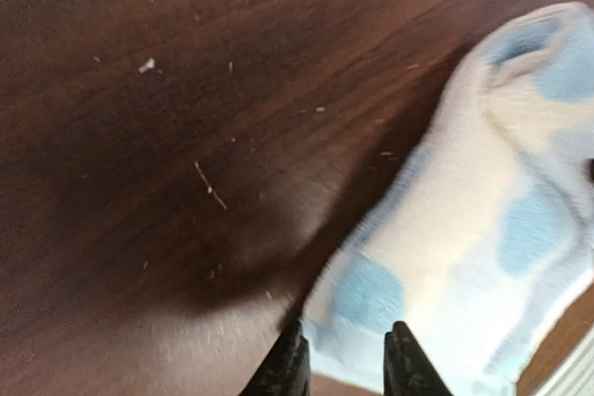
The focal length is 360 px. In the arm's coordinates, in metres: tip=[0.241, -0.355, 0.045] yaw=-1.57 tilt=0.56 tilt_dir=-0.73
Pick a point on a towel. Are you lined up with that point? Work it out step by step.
Towel: pixel (475, 249)
Going straight down, the gripper lands at: (320, 305)
Offset right in the picture ≈ 0.064 m
Offset up in the picture ≈ 0.013 m
Picture right, in the arm's axes = (cos(yaw), sin(yaw)) = (cos(-1.57), sin(-1.57)) = (0.001, -1.000)
Picture up, in the arm's axes = (-sin(yaw), cos(yaw)) = (1.000, 0.001)
Move = offset right × picture right + offset up × picture up = 0.064 × (0.001, -1.000) + 0.013 × (1.000, 0.001) = (0.013, -0.064) m
New position = tip + move = (0.241, -0.355) + (0.013, -0.064) = (0.254, -0.419) m
Distance to move = √(0.013² + (-0.064)²) = 0.065 m
Lined up (within 0.02 m)? 0.065 ≥ 0.02, so no
